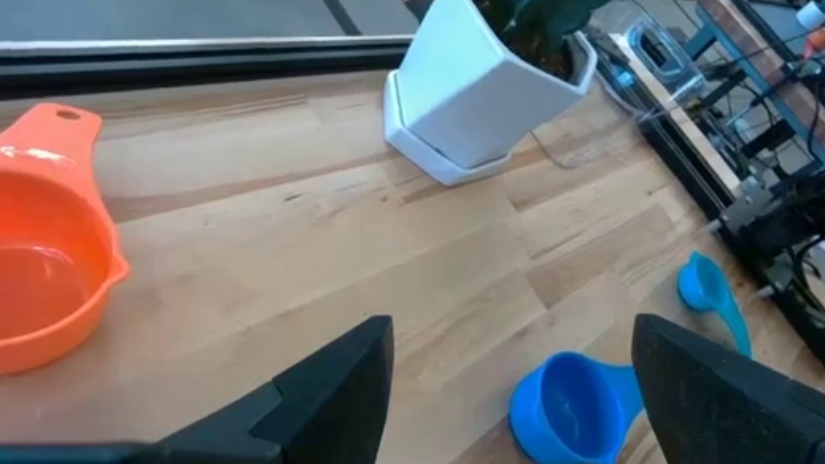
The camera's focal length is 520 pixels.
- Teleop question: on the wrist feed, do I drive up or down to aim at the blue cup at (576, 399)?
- Down.
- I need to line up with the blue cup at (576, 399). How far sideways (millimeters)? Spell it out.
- Right: sixty-eight millimetres.
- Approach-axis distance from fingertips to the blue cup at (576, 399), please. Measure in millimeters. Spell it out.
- Two hundred thirty-three millimetres.
